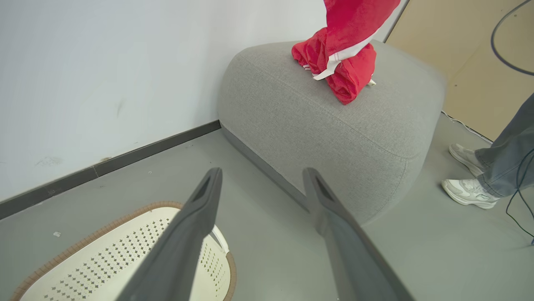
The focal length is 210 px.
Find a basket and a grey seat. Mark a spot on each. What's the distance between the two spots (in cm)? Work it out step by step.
Basket: at (88, 274), depth ≈ 34.0 cm
Grey seat: at (360, 140), depth ≈ 41.0 cm
Offset across the image ≈ 55.0 cm
Depth offset = 41.0 − 34.0 = 7.0 cm
Distance = √(offset across the image² + depth offset²) = √(55.0² + 7.0²) = 55.4 cm
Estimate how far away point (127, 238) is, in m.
0.373
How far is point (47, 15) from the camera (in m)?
0.294
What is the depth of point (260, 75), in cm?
50.7
